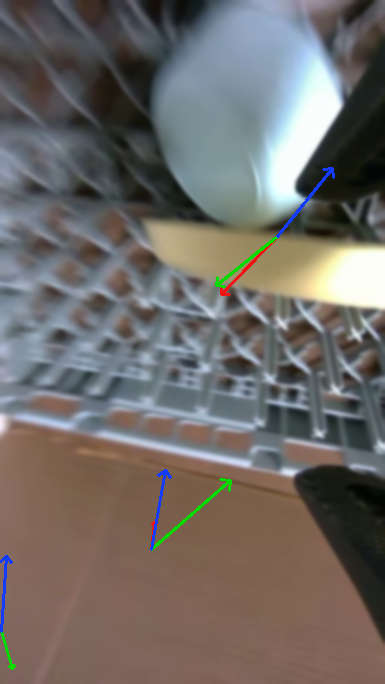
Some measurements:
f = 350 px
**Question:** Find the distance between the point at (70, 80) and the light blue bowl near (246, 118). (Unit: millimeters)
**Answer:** 179 millimetres

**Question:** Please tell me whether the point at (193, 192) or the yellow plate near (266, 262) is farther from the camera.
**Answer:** the point at (193, 192)

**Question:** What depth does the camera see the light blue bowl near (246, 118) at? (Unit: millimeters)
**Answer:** 167 millimetres

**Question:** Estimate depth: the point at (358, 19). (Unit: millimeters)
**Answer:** 214 millimetres

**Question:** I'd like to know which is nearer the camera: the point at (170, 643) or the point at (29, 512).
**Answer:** the point at (170, 643)

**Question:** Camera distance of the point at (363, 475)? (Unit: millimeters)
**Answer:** 96 millimetres

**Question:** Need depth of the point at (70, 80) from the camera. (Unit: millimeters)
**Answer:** 263 millimetres

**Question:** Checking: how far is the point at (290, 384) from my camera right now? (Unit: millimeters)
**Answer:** 373 millimetres

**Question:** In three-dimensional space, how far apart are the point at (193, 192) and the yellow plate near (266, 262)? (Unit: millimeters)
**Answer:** 84 millimetres

